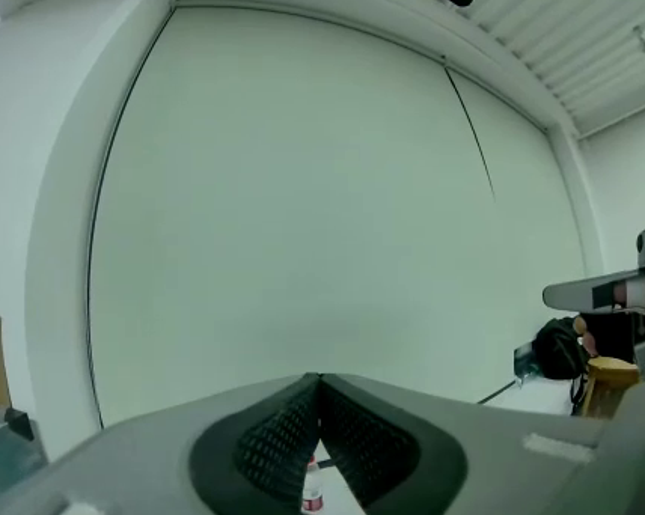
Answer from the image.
How far back from the lens is the spot at (210, 294)? No need to be exact.
576 millimetres
What's the z-distance of the spot at (178, 374) from the camera? No need to be exact.
509 millimetres
What depth does the camera see the spot at (332, 113) at? No need to be exact.
826 millimetres
What's the range from the camera to the spot at (222, 202)? No need to be exact.
632 millimetres
Compute the depth of the spot at (425, 273) in camera coordinates. No need to be exact.
811 millimetres
What is the distance between the camera and the spot at (451, 306)? No need to be exact.
828 millimetres
How far off is the spot at (451, 306) from the spot at (425, 273)? No need to be exact.
185 millimetres
